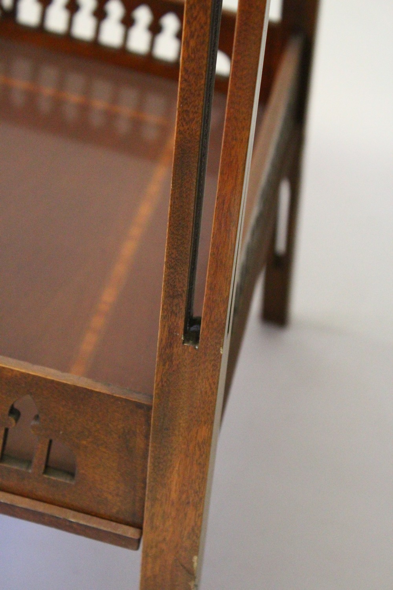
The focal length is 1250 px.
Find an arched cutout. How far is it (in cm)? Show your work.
Location: (283, 218)
Edges: (280, 255), (285, 178)
Apparent size = √((285 - 280)² + (255 - 178)²) = 77 px
True size ≈ 6.5 cm
Depth = focal length · true size / apparent size = 1250 · 6.5 / 77 = 105.5 cm
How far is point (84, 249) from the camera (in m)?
0.823
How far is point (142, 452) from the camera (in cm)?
66.2
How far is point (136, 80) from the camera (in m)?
1.026
